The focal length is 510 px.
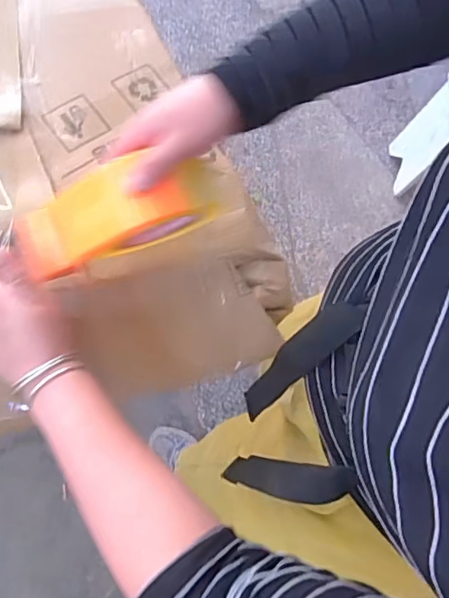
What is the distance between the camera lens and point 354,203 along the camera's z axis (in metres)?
1.60

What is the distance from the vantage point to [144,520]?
1.106 ft

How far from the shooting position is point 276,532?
1.895 feet

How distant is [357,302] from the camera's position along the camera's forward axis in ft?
1.40

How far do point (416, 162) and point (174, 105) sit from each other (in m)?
1.28

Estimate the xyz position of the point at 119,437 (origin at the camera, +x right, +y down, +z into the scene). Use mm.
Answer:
(-82, 102, 377)

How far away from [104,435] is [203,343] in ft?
0.61

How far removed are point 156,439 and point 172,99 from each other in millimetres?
1018

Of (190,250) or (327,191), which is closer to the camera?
(190,250)

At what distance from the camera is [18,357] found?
1.291 ft

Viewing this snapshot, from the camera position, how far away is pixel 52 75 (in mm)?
535

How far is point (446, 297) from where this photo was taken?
252 mm

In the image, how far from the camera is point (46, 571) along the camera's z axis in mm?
1086

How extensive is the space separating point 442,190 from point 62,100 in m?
0.42

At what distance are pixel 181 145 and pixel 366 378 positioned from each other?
21.2cm

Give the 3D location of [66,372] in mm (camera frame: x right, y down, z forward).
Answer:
(-130, 57, 395)

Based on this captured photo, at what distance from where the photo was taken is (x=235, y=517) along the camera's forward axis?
2.114 feet

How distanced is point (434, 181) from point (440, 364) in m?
0.10

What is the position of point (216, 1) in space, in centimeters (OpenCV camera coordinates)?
(-3.9, -104.2, 172.2)
